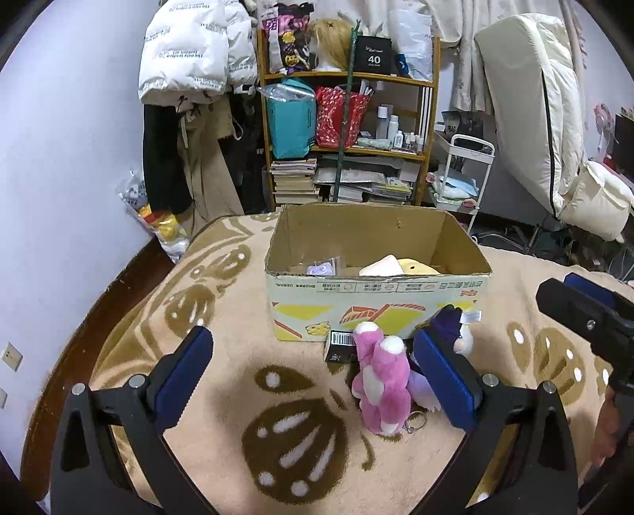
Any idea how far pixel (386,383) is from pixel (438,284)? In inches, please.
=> approx 4.2 in
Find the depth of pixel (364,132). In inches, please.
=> Roughly 40.2 in.
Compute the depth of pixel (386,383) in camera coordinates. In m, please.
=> Close to 0.179 m.
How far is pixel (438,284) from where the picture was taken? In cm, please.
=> Roughly 21.7 cm.
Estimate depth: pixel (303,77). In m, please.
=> Somewhere near 0.782 m.
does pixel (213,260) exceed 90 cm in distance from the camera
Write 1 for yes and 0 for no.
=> 0
